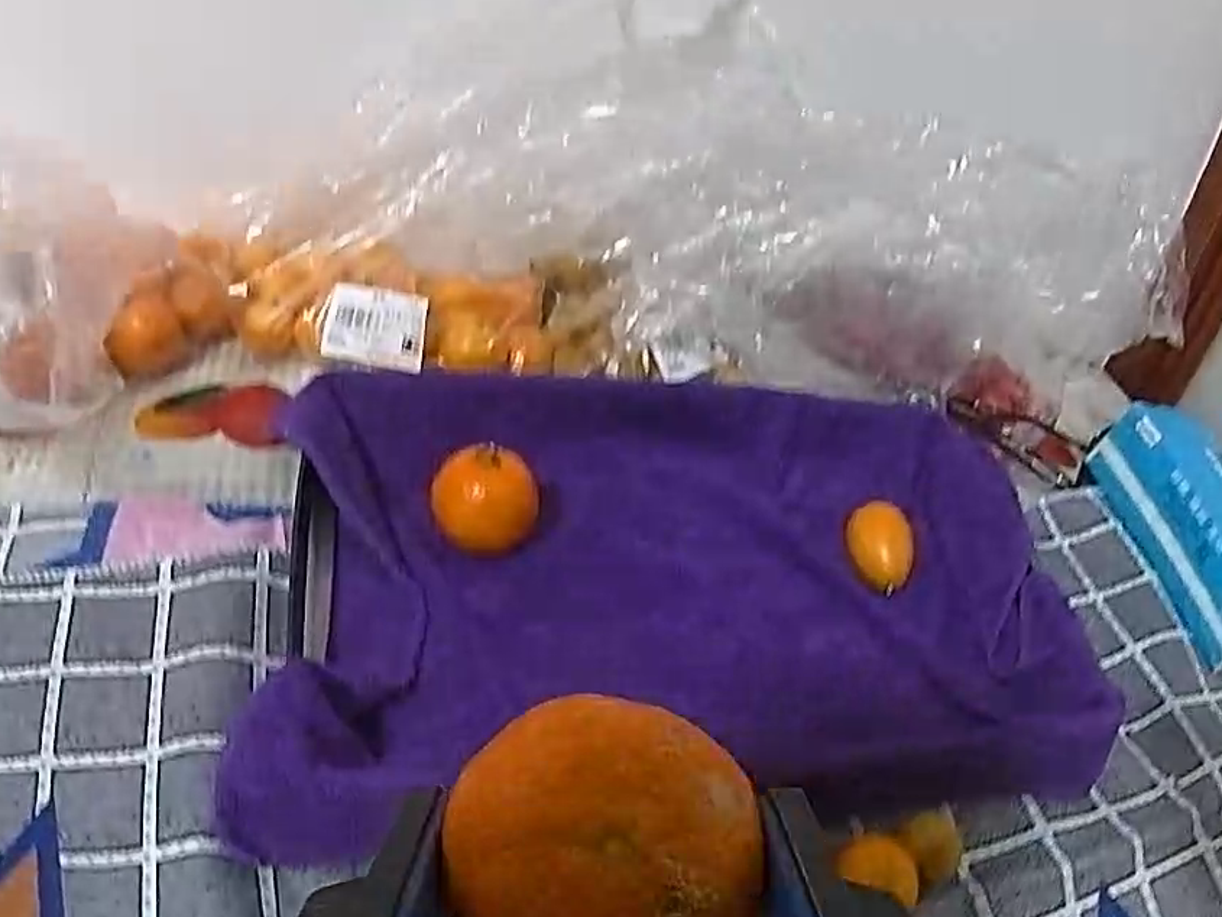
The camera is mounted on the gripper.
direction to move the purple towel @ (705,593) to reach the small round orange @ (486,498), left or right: left
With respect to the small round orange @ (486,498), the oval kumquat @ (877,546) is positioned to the right in the frame.
